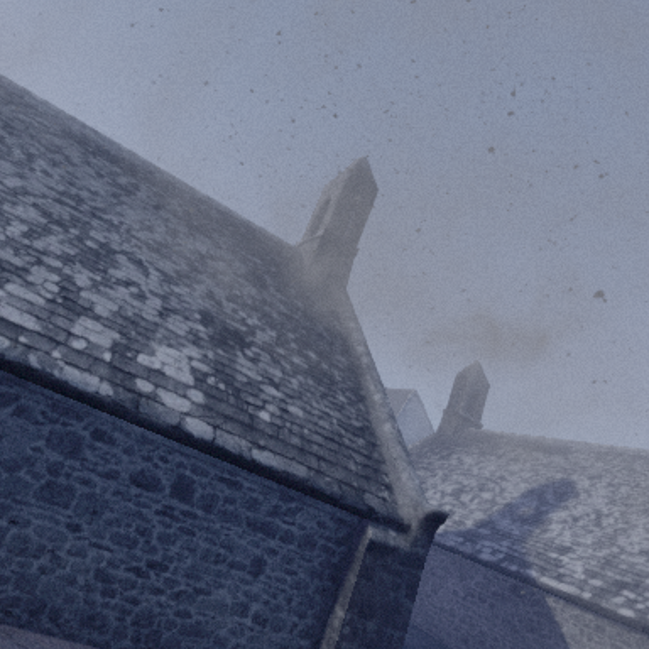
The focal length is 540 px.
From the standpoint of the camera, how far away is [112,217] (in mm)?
10995

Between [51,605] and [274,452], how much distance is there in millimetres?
3552

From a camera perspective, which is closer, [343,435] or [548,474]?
[343,435]

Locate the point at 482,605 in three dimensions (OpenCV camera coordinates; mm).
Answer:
(5003, 8925, 18393)

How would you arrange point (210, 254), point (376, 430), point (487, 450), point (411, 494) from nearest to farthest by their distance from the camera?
point (411, 494), point (376, 430), point (210, 254), point (487, 450)

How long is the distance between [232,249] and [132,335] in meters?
5.28

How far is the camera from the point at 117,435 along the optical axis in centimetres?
760

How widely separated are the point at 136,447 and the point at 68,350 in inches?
65.7

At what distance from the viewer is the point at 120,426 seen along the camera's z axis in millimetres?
7639

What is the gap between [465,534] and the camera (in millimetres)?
20716

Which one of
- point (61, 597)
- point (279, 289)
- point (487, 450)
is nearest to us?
point (61, 597)

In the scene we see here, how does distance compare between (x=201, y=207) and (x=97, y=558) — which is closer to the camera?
(x=97, y=558)

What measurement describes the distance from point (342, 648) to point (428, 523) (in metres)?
2.32

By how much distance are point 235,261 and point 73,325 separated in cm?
556

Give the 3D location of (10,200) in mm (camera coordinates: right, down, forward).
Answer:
(-5608, -2231, 9261)

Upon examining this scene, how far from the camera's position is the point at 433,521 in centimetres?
954

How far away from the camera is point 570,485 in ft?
71.9

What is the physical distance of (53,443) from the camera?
720 cm

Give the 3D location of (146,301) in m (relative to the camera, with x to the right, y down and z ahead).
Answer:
(-3.23, -0.44, 9.59)

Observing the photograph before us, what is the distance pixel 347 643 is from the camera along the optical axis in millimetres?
8692

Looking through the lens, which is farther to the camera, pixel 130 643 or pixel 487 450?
pixel 487 450

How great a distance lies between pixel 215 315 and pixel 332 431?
10.5 feet

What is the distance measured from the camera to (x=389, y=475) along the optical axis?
1034 centimetres
